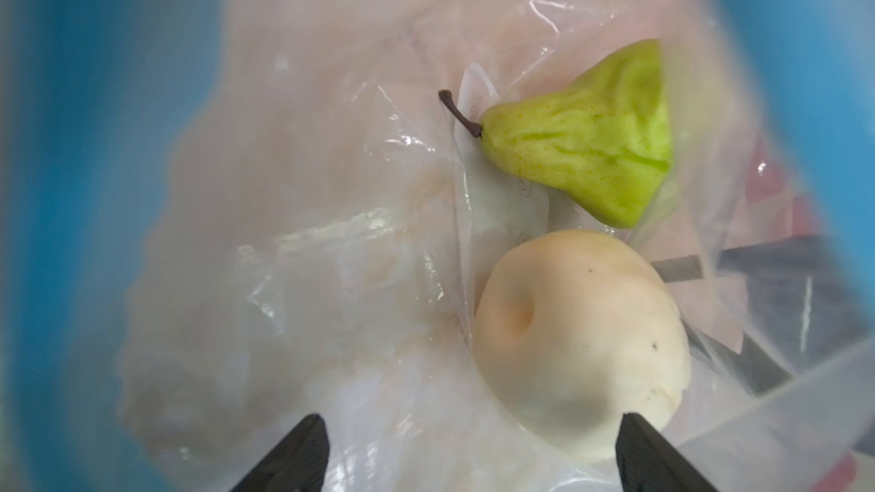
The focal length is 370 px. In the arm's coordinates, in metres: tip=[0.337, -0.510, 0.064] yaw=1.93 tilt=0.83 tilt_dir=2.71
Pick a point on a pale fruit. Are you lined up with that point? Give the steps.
Pale fruit: at (579, 337)
Going straight down, the gripper lands at: (398, 383)
Offset right in the image ≈ 0.032 m
Offset up in the image ≈ 0.019 m
Image right, in the arm's axes = (cos(yaw), sin(yaw)) = (cos(1.93), sin(1.93)) = (-0.352, 0.936)
Image up, in the arm's axes = (-sin(yaw), cos(yaw)) = (-0.936, -0.352)
Move = offset right · image right + offset up · image up = 0.032 · (-0.352, 0.936) + 0.019 · (-0.936, -0.352) = (-0.029, 0.023) m
Goal = tip + move = (0.337, -0.510) + (-0.029, 0.023) = (0.308, -0.487) m
Length of the move = √((-0.029)² + 0.023²) = 0.037 m
Lined up (within 0.02 m)? 0.037 ≥ 0.02, so no
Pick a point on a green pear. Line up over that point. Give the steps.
Green pear: at (587, 138)
Going straight down, the gripper lands at: (398, 383)
Offset right in the image ≈ 0.048 m
Offset up in the image ≈ 0.079 m
Image right, in the arm's axes = (cos(yaw), sin(yaw)) = (cos(1.93), sin(1.93)) = (-0.352, 0.936)
Image up, in the arm's axes = (-sin(yaw), cos(yaw)) = (-0.936, -0.352)
Move = offset right · image right + offset up · image up = 0.048 · (-0.352, 0.936) + 0.079 · (-0.936, -0.352) = (-0.091, 0.017) m
Goal = tip + move = (0.337, -0.510) + (-0.091, 0.017) = (0.246, -0.493) m
Length of the move = √((-0.091)² + 0.017²) = 0.093 m
Lined up before the move (within 0.02 m)? 0.093 ≥ 0.02, so no
